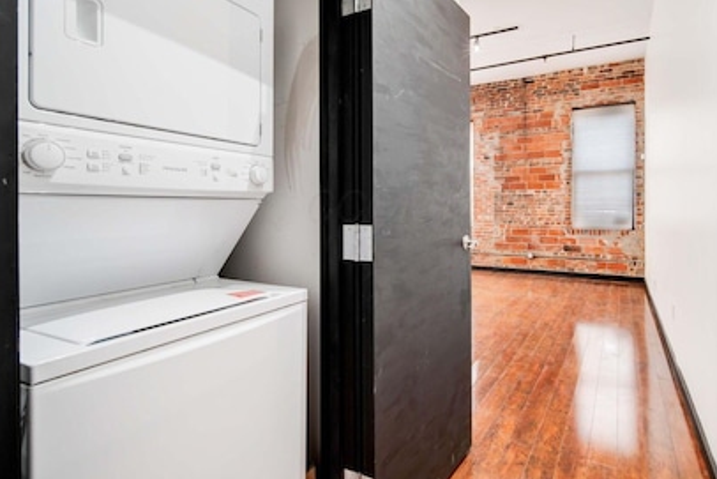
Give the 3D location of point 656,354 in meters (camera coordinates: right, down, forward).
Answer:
(2.34, 0.90, 3.10)

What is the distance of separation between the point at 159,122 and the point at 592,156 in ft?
20.5

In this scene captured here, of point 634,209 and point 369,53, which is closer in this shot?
point 369,53

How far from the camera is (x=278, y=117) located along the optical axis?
1.65 meters

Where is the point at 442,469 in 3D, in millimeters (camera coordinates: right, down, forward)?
(380, 976, 1871)

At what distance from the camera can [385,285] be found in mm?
1453

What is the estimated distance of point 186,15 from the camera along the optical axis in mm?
1254

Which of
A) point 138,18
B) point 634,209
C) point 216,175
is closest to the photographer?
point 138,18

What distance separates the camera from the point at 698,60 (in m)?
1.88

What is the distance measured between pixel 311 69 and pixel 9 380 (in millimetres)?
1208

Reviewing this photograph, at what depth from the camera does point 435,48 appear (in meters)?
1.66

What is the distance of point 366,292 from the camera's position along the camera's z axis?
1423 millimetres

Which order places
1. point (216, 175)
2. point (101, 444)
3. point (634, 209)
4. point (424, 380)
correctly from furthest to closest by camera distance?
point (634, 209) → point (424, 380) → point (216, 175) → point (101, 444)

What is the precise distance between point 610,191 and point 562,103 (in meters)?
1.53

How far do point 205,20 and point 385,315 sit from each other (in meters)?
1.08

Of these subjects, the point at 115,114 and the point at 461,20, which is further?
the point at 461,20

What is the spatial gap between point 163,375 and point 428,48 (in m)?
1.39

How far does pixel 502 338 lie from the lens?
366 centimetres

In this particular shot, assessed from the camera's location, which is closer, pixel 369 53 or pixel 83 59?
pixel 83 59

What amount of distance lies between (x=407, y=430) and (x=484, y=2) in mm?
3893

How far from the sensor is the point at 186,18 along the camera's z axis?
1254 mm

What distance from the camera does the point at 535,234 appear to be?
6.48 m

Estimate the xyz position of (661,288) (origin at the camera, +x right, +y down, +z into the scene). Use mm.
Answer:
(2857, 465, 3655)
